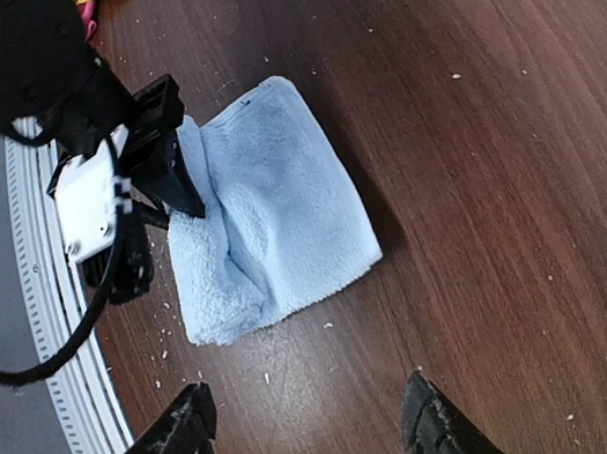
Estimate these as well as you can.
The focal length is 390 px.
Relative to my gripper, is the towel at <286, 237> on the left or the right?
left

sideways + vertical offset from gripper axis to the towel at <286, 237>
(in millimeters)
left: 14 mm, down: 53 mm

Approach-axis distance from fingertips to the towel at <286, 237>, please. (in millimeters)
180 mm

